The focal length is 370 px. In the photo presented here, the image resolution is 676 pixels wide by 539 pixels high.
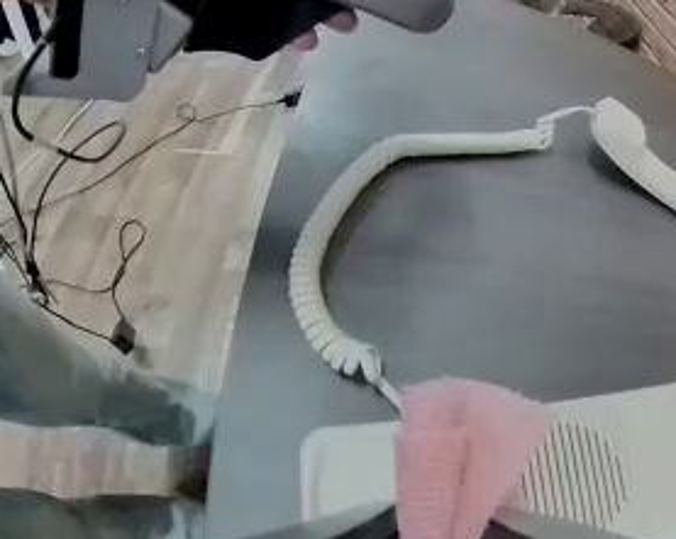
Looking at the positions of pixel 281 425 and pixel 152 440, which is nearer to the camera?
pixel 281 425

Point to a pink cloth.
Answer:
(450,489)

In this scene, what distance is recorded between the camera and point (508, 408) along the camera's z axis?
0.082m

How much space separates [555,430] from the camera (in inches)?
4.38

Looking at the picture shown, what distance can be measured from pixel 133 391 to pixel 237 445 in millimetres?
523

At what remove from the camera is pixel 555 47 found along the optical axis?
374 mm

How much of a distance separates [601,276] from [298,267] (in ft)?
0.627

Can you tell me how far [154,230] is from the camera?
3.714 ft

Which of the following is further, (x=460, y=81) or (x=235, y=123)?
(x=235, y=123)

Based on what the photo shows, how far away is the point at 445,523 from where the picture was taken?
0.072 metres

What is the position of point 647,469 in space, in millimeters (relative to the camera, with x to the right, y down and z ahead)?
(114, 75, 94)

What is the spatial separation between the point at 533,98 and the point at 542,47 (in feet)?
0.452

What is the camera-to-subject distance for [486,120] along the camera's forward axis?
0.898 feet

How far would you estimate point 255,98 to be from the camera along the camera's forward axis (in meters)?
1.449

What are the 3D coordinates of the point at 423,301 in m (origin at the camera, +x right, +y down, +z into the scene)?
(0.044, 0.016, 0.188)

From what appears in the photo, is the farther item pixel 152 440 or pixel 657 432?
pixel 152 440

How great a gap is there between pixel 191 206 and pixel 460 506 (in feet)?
4.049

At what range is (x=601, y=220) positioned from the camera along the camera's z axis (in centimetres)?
22.7
